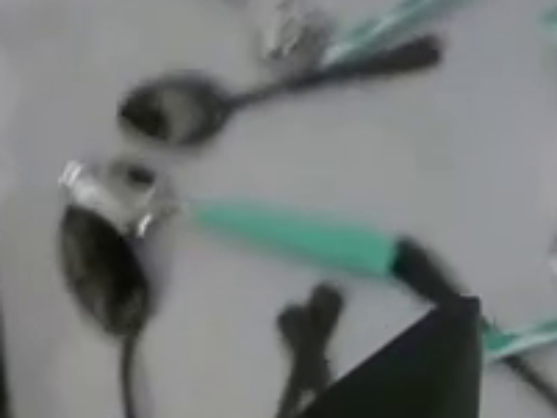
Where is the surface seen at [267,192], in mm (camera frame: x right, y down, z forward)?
(-3, -8, 454)

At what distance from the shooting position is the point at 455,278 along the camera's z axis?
38.8cm

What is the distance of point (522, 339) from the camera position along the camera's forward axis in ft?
1.164

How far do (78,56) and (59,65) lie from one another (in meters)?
0.014

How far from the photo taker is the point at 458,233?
0.392m

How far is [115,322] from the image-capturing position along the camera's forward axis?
0.471 meters

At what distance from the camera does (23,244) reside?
53.4 cm

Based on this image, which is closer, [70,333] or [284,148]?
[284,148]

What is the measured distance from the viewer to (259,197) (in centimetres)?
45.6

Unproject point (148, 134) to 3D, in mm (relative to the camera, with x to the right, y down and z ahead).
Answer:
(-64, -39, 498)

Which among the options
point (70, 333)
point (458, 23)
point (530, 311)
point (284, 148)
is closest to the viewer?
point (530, 311)

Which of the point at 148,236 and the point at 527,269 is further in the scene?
the point at 148,236

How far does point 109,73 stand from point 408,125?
0.191 meters

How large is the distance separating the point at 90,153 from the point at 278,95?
11.9 cm

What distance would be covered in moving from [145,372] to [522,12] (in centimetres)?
25.1

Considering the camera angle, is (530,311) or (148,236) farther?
(148,236)

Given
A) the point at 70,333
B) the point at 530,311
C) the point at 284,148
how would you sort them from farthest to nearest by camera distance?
the point at 70,333
the point at 284,148
the point at 530,311

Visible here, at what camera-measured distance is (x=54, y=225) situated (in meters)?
0.525

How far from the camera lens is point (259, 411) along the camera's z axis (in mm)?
428

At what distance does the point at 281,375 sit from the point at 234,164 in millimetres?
110

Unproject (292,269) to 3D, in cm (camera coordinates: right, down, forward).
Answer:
(0.8, 2.8, 43.5)

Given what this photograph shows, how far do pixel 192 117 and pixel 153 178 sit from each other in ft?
0.124

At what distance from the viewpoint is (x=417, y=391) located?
0.078 metres
